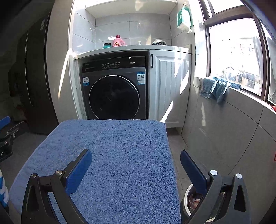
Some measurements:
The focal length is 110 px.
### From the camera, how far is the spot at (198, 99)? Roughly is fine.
I'd estimate 77 cm.

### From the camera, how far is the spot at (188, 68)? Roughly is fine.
I'd estimate 82 cm.

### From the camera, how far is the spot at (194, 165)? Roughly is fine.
I'd estimate 8 cm.

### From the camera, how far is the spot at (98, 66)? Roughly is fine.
I'd estimate 80 cm.

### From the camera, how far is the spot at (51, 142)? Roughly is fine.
I'd estimate 38 cm.

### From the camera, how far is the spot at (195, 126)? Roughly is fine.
I'd estimate 84 cm.

